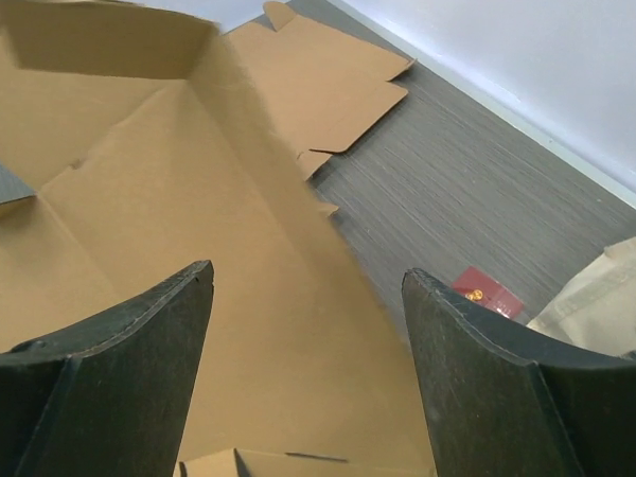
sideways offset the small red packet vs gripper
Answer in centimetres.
18.1 cm to the right
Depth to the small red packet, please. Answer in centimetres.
46.2 cm
